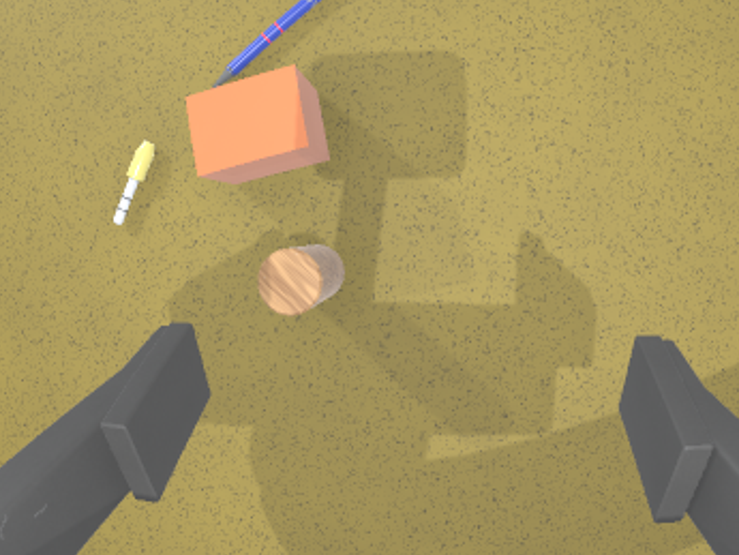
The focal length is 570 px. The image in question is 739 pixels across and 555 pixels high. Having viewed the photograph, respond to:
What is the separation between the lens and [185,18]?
1.065ft

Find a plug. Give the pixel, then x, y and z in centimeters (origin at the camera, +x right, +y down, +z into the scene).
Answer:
(136, 176), at (-14.3, -6.1, 32.5)

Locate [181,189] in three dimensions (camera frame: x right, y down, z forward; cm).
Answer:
(-11.5, -5.3, 33.3)

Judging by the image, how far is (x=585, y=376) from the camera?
31.3cm

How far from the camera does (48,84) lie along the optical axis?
13.37 inches

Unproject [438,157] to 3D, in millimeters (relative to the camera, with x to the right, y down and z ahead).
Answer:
(37, -67, 314)

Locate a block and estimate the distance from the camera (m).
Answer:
(258, 127), 0.268 m

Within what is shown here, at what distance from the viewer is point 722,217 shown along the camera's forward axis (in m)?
0.295

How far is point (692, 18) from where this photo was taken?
287 millimetres

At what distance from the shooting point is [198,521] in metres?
0.351

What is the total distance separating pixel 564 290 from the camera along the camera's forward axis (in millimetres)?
311

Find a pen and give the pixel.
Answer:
(275, 31)

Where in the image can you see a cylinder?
[300, 277]

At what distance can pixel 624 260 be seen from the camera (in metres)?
0.305
